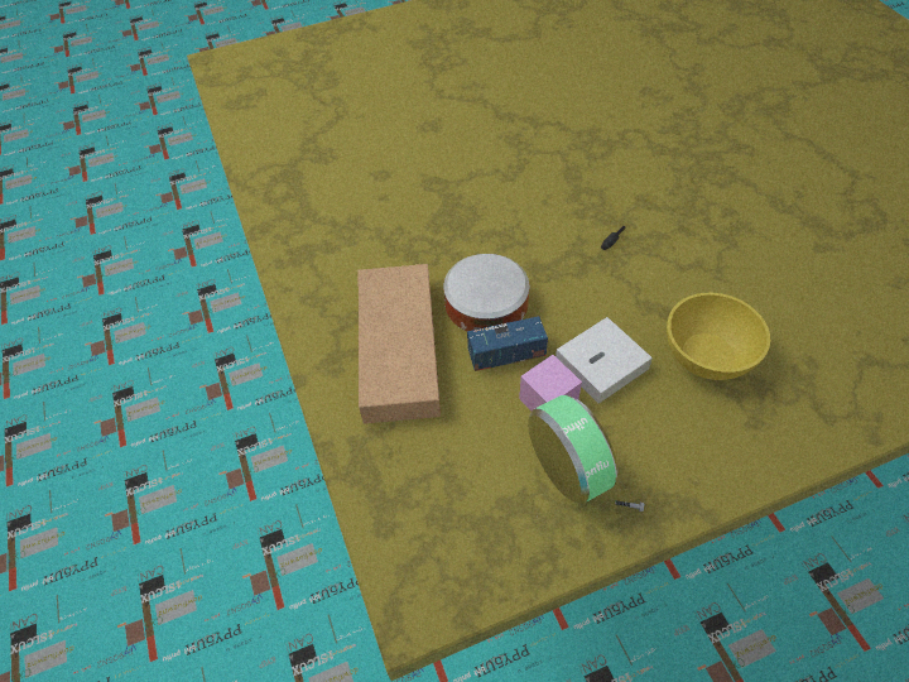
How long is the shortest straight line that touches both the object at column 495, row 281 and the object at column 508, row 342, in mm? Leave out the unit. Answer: 7
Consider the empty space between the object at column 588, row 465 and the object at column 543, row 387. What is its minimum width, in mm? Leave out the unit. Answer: 4
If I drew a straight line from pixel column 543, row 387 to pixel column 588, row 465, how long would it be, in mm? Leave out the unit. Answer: 103
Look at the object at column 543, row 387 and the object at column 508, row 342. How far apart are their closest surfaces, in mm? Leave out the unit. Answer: 25
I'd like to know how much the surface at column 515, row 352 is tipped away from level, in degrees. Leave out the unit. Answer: 90
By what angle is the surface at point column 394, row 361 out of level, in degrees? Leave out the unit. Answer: 0
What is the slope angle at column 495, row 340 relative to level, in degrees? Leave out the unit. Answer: 0
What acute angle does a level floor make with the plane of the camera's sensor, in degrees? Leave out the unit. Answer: 37
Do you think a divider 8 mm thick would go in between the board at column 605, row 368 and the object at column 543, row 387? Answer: Yes.
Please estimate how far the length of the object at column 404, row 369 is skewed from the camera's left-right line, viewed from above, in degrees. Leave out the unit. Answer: 85
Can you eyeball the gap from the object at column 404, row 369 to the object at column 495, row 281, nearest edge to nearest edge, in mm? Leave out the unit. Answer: 14
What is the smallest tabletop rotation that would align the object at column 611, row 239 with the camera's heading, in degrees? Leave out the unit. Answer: 44
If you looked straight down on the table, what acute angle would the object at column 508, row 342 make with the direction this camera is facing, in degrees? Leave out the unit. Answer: 79
